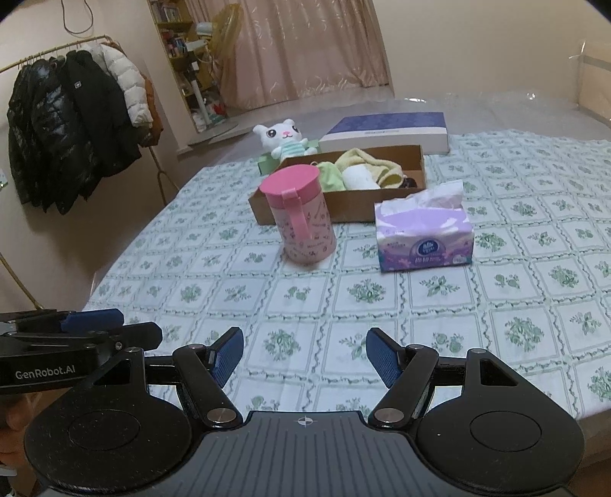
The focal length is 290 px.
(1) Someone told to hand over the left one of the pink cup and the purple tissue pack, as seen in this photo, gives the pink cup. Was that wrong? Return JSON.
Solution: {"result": "no"}
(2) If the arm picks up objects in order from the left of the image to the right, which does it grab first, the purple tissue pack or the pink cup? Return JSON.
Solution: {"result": "the pink cup"}
